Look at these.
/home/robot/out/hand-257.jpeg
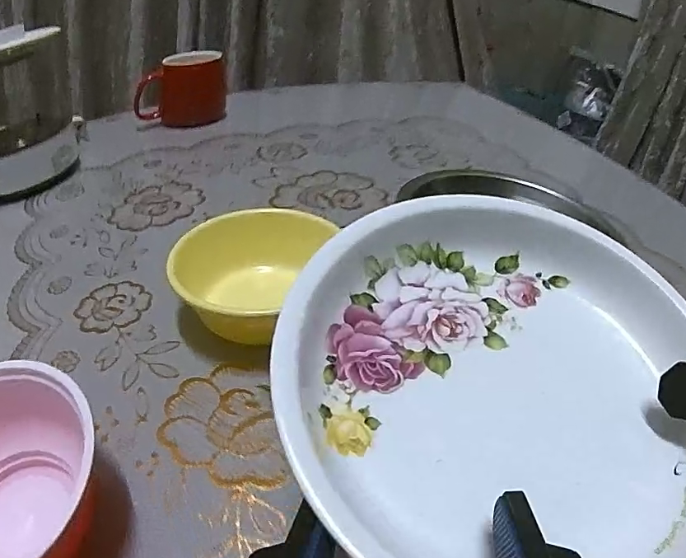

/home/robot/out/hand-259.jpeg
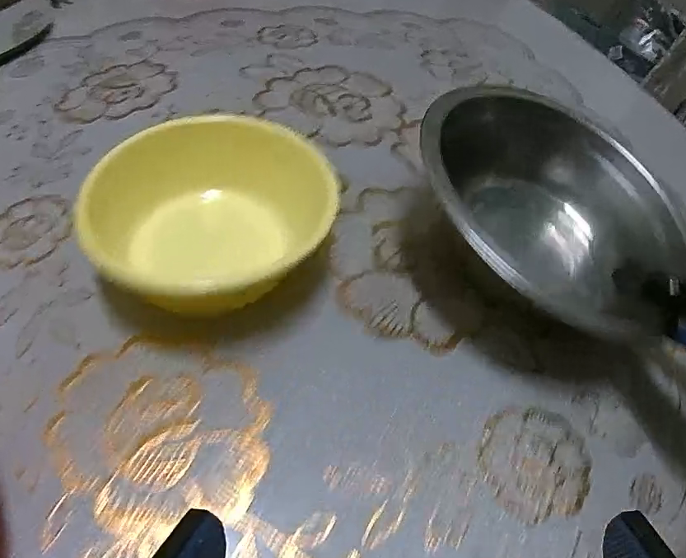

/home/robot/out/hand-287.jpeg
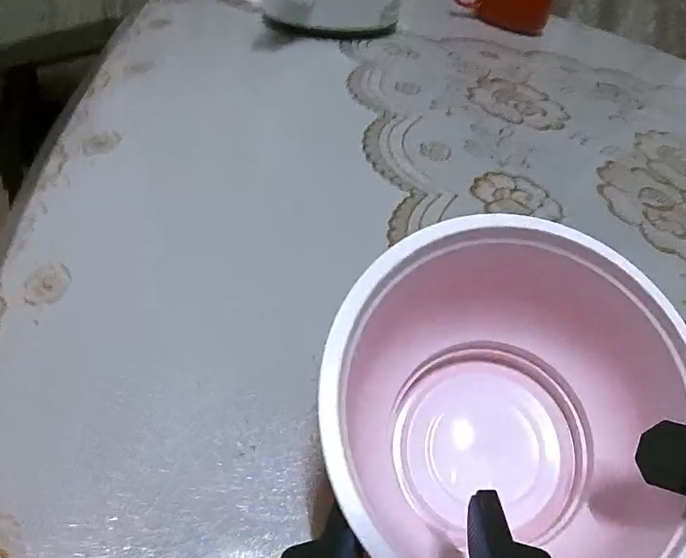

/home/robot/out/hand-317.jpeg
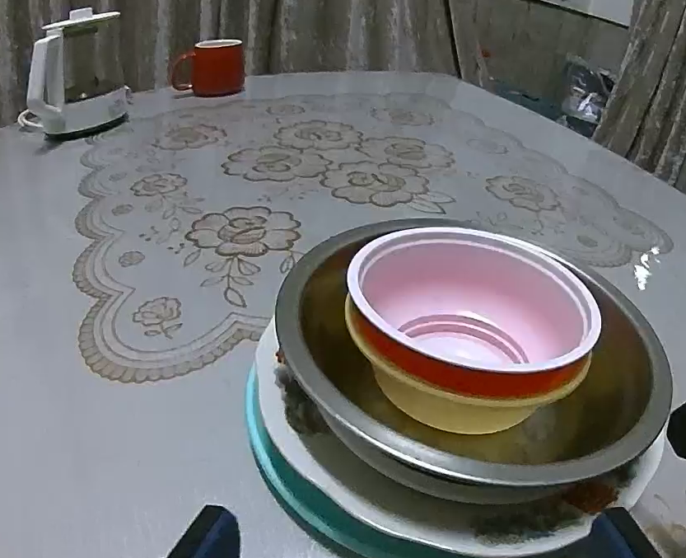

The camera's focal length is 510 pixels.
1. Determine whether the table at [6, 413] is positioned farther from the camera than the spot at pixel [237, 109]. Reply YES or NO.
NO
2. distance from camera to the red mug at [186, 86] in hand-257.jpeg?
58.8 centimetres
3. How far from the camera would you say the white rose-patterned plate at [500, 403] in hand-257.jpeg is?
14.8 centimetres
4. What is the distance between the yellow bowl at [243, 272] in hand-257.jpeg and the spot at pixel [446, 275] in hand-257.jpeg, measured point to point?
20.6 centimetres
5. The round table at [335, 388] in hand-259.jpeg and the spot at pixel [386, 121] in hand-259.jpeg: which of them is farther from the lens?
The spot at pixel [386, 121] in hand-259.jpeg
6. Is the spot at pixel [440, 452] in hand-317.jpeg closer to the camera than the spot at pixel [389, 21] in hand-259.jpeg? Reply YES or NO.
YES
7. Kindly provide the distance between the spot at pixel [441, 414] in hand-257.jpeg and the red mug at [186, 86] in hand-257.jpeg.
57.7 centimetres
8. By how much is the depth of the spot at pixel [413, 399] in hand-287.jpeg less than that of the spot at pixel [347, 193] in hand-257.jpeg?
31.9 centimetres
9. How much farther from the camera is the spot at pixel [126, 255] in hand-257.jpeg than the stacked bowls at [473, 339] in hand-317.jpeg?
11.2 centimetres
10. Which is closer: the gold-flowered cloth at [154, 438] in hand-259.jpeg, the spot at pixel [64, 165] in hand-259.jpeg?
The gold-flowered cloth at [154, 438] in hand-259.jpeg
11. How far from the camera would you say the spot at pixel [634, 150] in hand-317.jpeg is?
229.8 centimetres
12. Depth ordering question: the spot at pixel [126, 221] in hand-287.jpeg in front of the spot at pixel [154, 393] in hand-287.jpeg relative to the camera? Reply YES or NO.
NO
